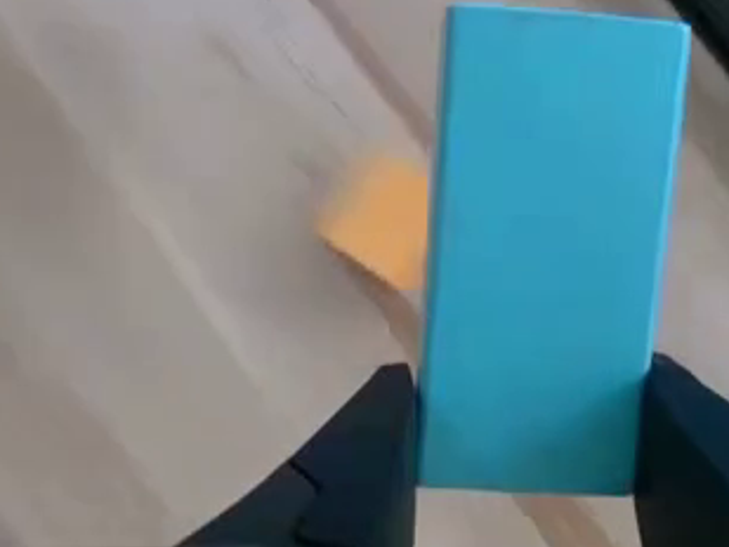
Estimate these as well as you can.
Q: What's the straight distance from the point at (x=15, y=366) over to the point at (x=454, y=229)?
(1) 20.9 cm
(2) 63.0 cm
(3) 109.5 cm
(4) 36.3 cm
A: (1) 20.9 cm
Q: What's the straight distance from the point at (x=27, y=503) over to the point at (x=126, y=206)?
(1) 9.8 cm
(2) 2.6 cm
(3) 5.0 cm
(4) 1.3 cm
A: (1) 9.8 cm
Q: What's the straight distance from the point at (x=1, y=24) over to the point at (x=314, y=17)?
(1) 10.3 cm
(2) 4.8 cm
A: (1) 10.3 cm
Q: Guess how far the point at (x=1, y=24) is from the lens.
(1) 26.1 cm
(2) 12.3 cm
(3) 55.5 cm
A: (1) 26.1 cm
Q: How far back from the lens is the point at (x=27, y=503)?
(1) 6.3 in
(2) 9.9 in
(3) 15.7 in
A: (2) 9.9 in
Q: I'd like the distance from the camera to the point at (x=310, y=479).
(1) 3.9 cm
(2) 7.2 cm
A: (2) 7.2 cm
